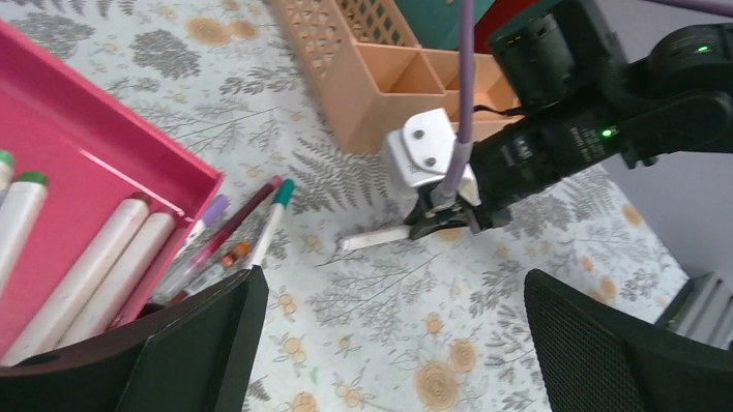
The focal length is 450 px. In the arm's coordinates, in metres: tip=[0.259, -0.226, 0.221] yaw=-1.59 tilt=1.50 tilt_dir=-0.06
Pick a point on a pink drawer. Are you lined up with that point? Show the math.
Pink drawer: at (92, 141)
Spot straight below the gripper: (251, 404)
Gap right in the image ~ -0.122 m
Gap up in the image ~ 0.087 m
Image right, in the arm's axes = (cos(yaw), sin(yaw)) = (cos(-1.59), sin(-1.59)) = (-0.019, -1.000)
Image up, in the arm's axes = (-sin(yaw), cos(yaw)) = (1.000, -0.019)
Move = gap right * image right + gap up * image up = -0.122 * (-0.019, -1.000) + 0.087 * (1.000, -0.019) = (0.089, 0.120) m
Goal = tip + move = (0.259, -0.226) + (0.089, 0.120) = (0.348, -0.106) m
Length of the move = sqrt(0.089**2 + 0.120**2) = 0.149 m
Lined up (within 0.02 m)? 0.149 >= 0.02, so no
